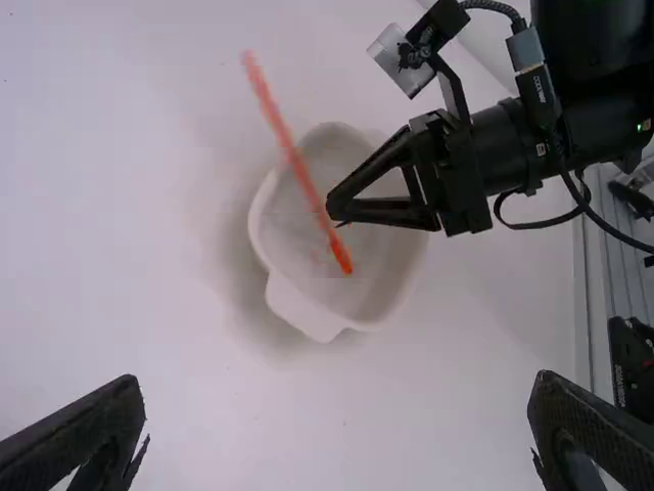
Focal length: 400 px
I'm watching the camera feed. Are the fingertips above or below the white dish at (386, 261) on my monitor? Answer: In the frame, the fingertips are below the white dish at (386, 261).
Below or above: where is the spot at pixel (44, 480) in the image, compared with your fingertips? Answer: The spot at pixel (44, 480) appears below the fingertips in the image.
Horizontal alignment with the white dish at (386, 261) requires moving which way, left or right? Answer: I'm going with right.
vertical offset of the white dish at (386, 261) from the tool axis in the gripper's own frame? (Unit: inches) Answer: It's 4 in down in the gripper's frame.
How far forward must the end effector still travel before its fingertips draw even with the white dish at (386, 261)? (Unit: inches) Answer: The white dish at (386, 261): 10 in.
